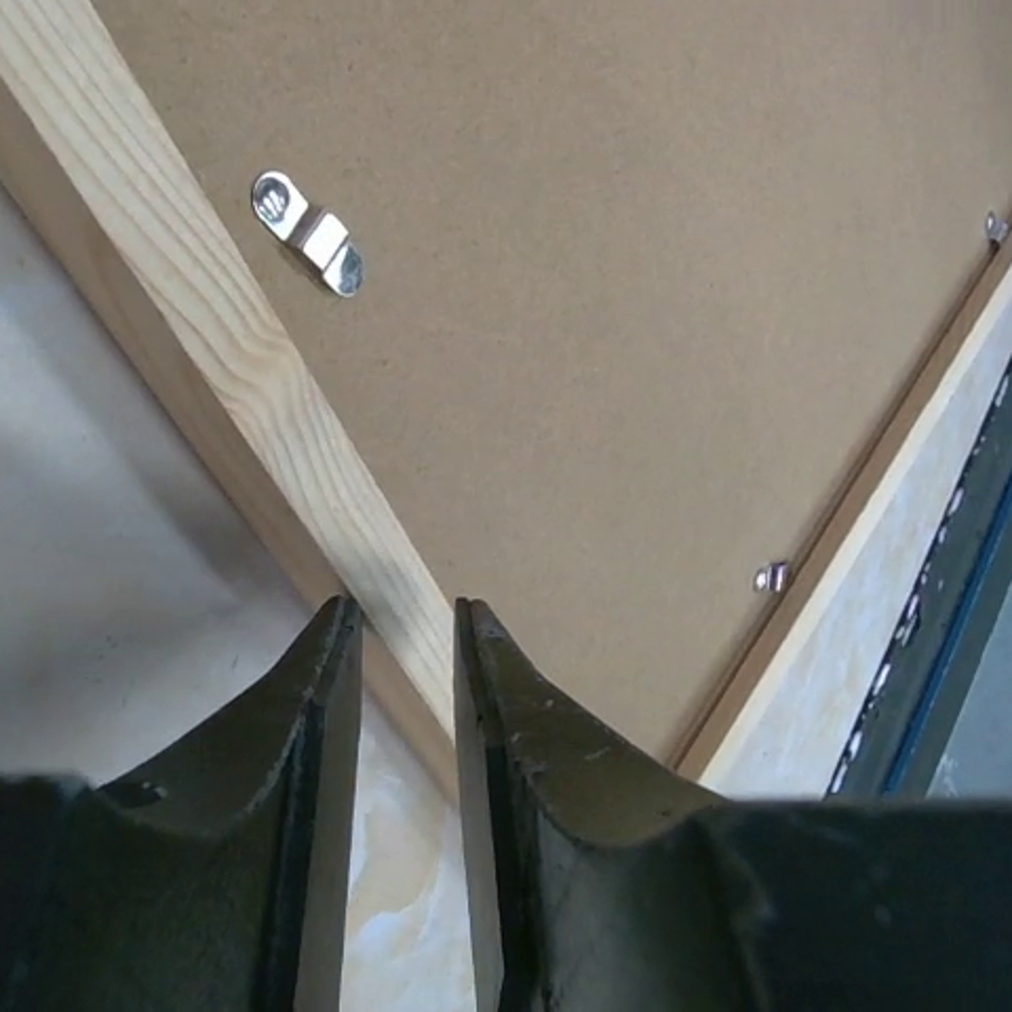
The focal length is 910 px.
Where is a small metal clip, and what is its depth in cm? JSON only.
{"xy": [315, 232], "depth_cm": 14.2}
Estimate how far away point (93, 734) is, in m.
0.142
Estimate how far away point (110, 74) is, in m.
0.105
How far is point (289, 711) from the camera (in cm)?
9.8
